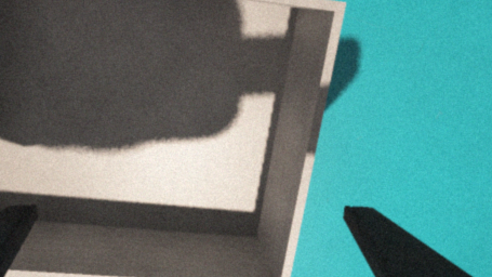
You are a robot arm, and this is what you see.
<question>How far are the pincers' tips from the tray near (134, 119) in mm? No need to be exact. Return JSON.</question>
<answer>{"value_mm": 44}</answer>
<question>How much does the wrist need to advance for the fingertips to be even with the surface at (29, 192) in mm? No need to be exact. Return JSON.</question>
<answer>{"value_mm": 29}</answer>
